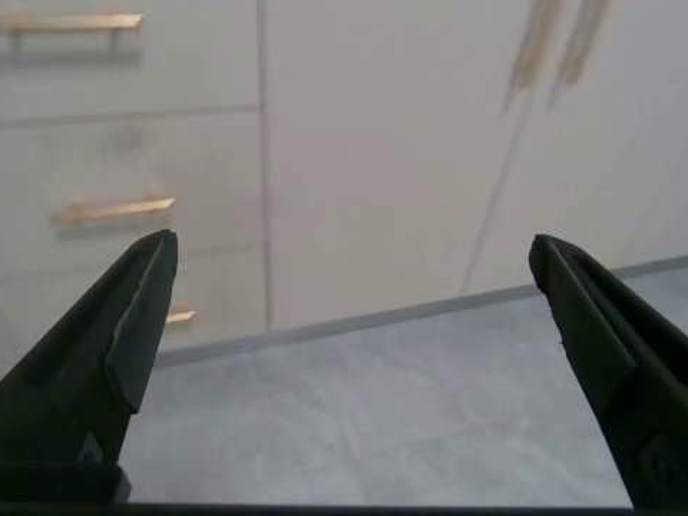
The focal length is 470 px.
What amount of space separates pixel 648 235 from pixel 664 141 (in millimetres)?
317

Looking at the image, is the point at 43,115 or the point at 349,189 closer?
the point at 43,115

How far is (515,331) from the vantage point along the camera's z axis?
3.585 feet

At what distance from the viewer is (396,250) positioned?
945mm

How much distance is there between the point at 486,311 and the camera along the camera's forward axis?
1.13 m

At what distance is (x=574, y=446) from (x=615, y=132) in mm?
604

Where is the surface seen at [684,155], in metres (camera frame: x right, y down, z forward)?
(0.723, -0.219, 1.026)

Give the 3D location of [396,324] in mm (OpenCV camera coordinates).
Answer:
(116, 150, 1074)

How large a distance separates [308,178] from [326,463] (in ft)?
1.64

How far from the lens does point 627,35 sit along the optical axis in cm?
76.4

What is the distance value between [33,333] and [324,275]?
0.52m

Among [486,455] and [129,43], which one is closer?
[129,43]

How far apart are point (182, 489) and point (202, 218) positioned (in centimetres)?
45.8

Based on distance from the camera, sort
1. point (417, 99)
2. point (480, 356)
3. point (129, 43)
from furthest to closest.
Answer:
point (480, 356), point (417, 99), point (129, 43)

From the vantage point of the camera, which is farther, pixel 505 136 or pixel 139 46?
pixel 505 136

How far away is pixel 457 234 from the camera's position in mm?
973

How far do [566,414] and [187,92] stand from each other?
91.3cm

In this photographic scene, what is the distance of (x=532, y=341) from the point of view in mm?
1078

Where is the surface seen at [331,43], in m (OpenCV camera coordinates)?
(-0.018, -0.288, 0.628)

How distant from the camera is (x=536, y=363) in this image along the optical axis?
3.409ft

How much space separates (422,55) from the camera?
2.238 ft

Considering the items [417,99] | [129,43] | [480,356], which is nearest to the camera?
[129,43]

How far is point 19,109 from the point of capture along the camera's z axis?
1.768 feet
